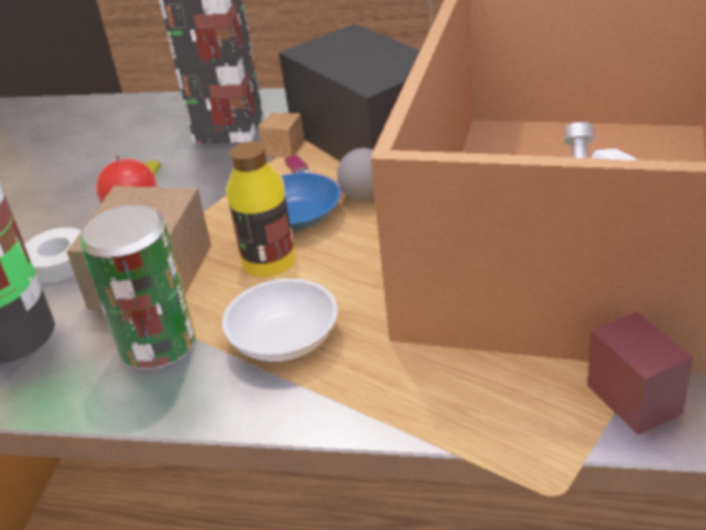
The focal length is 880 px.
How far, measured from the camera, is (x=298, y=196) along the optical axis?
89.1 centimetres

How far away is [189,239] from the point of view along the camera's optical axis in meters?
0.79

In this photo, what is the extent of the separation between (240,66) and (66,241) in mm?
274

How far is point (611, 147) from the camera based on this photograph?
35.83 inches

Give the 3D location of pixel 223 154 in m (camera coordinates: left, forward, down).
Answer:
(0.147, 0.992, -0.125)

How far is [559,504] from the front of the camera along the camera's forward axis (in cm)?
132.3

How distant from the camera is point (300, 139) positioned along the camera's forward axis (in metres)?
0.98

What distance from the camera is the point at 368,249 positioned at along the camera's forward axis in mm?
816

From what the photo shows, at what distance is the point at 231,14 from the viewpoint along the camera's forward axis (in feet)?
3.06

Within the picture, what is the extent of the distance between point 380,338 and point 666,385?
223mm

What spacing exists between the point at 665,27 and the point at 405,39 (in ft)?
6.41

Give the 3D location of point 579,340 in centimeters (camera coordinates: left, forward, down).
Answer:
(-16.8, 66.2, 5.6)

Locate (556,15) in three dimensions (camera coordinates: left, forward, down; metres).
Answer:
(-0.204, 0.894, -0.250)

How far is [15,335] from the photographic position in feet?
2.39

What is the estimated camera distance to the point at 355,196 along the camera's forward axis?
85.8 cm
